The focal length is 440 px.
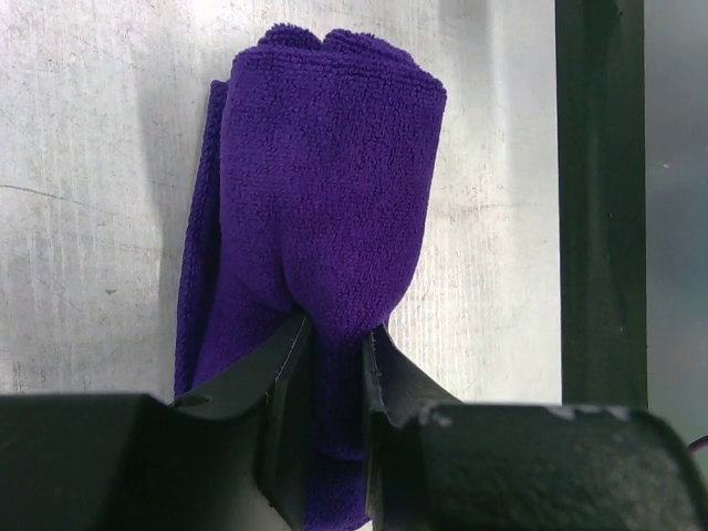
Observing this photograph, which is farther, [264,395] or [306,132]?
[306,132]

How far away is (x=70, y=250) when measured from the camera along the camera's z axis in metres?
0.132

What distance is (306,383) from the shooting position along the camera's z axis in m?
0.085

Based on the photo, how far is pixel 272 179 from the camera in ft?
0.383

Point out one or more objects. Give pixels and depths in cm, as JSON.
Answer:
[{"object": "roll", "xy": [326, 166], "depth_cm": 11.5}]

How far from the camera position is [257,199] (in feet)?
0.390

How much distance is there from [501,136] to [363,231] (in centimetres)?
17.0

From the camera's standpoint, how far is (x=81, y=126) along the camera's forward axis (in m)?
0.133

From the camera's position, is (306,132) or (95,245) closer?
(306,132)

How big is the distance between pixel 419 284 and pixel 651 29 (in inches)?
13.52

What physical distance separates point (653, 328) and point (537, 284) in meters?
0.187

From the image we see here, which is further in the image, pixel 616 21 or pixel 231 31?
pixel 616 21

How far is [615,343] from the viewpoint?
338 millimetres

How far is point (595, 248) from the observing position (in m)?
0.318

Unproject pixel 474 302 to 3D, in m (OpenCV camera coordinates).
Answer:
(0.067, 0.018, 0.240)

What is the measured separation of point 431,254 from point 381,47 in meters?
0.119

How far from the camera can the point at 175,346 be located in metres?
0.150

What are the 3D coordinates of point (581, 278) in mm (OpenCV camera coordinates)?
(163, 5, 306)
